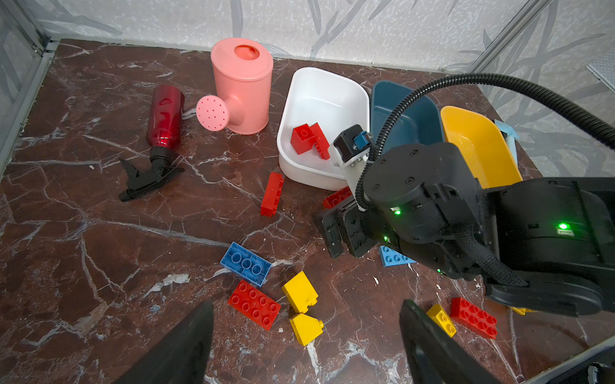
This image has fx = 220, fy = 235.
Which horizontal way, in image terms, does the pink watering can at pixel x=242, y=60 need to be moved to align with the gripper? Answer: right
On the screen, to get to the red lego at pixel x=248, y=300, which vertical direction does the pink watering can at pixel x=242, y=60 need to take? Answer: down
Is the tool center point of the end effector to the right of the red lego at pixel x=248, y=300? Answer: yep
